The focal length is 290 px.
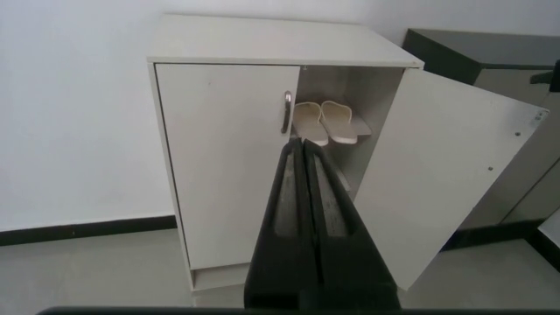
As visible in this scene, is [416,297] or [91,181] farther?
[416,297]

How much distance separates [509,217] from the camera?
1.174 metres

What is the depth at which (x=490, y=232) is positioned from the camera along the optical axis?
48.29 inches

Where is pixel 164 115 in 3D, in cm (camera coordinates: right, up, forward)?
(-19.5, 7.8, 48.8)

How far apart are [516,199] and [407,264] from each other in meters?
0.594

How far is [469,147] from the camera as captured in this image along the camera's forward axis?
56.9cm

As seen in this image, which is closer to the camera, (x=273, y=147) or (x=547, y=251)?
(x=273, y=147)

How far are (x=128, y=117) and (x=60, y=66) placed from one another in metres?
0.180

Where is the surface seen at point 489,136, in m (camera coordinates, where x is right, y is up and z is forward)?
(0.401, 0.047, 0.539)

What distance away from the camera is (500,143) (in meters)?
0.534

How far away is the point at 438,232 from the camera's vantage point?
70.8 cm

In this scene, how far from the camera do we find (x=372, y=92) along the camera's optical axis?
712mm

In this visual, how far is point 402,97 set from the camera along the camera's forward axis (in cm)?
58.9

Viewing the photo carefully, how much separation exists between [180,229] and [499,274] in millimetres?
1321

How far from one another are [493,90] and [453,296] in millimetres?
851

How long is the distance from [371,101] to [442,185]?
0.852ft

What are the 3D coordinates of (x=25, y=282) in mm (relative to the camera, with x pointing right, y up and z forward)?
(-779, -376, 880)

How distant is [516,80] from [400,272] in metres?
0.577

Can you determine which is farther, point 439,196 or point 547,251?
point 547,251

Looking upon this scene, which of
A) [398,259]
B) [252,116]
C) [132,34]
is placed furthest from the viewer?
[398,259]

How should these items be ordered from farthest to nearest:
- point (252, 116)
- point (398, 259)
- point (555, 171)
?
1. point (555, 171)
2. point (398, 259)
3. point (252, 116)

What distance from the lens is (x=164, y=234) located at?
3.443 ft

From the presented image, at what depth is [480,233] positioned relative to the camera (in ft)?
3.978
